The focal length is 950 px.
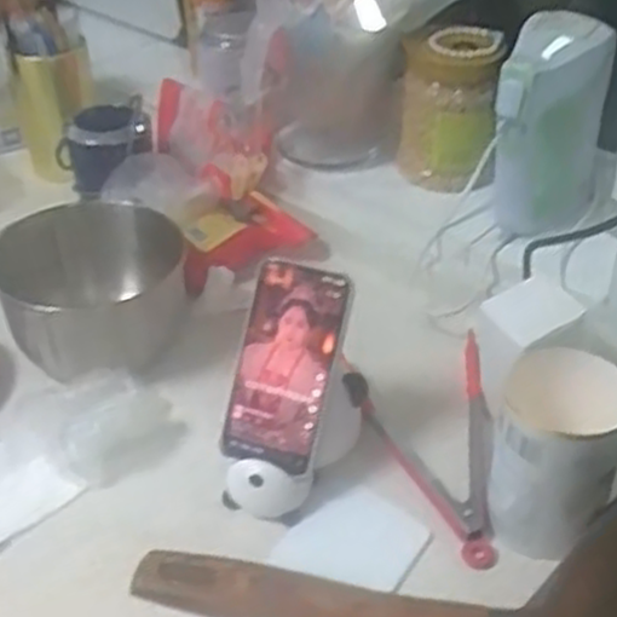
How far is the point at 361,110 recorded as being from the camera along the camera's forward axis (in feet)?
3.432

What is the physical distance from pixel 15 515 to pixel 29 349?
0.148m

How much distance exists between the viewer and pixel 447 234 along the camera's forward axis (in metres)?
0.950

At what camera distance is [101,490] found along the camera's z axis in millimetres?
751

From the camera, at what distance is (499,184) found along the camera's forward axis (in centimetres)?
94.6

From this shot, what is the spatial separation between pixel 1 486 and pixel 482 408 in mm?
397

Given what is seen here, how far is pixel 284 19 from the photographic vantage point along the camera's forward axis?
96.9 centimetres

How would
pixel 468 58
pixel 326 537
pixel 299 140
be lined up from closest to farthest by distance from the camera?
pixel 326 537 → pixel 468 58 → pixel 299 140

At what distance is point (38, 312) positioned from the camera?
779 millimetres

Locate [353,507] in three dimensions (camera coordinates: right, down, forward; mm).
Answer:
(35, 154, 724)

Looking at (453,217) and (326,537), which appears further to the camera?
(453,217)

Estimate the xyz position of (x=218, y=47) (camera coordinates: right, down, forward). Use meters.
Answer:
(-0.101, -0.295, 1.105)

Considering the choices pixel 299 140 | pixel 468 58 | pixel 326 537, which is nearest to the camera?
pixel 326 537

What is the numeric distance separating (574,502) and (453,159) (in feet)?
1.447

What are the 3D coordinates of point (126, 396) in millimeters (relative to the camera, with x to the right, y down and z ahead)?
(-145, 70, 760)

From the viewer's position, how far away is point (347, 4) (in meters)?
0.988

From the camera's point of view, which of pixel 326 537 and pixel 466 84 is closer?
pixel 326 537

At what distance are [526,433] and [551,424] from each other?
0.018 meters

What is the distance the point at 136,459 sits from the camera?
780mm

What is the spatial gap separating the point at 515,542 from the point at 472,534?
33mm

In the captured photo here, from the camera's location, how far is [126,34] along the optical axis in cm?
138.9

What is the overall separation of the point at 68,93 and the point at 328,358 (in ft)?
2.393

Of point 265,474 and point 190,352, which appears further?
point 190,352
